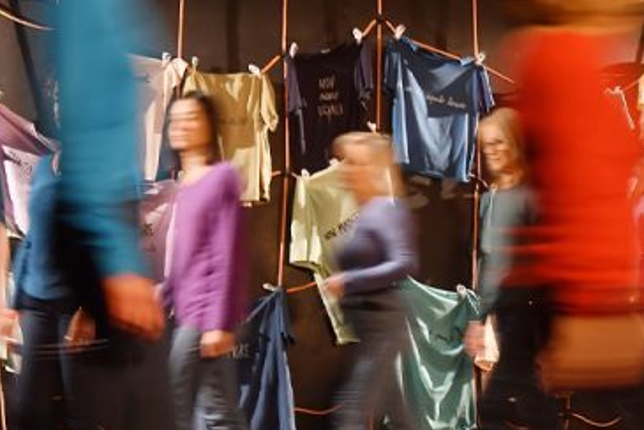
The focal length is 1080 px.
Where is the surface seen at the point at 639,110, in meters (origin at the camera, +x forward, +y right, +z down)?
(5.70, 1.69, -0.56)

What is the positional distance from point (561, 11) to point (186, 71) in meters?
3.47

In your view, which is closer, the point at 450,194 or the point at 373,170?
the point at 373,170

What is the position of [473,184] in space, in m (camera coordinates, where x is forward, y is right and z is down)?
(5.60, 0.79, -0.16)

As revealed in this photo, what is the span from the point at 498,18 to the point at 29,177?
8.47 ft

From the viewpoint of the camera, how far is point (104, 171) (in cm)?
166

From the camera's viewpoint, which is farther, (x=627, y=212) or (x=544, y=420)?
(x=544, y=420)

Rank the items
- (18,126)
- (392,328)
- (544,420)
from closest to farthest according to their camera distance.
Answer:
(544,420) < (392,328) < (18,126)

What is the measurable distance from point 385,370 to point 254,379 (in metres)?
1.36

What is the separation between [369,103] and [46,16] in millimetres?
1612

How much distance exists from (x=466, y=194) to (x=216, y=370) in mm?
2281

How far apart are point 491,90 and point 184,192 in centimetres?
263

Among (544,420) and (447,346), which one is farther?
(447,346)

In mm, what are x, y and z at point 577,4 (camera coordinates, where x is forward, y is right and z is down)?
(1934, 460, -379)

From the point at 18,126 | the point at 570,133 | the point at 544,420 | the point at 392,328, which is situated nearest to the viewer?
the point at 570,133

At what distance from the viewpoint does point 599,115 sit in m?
1.84

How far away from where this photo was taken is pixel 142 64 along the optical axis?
510cm

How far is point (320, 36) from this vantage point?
555 cm

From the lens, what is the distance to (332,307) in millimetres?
5256

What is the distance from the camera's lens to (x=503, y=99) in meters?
5.65

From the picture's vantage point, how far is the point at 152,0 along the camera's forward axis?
533 cm

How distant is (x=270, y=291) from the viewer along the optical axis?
205 inches

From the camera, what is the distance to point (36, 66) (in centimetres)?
517
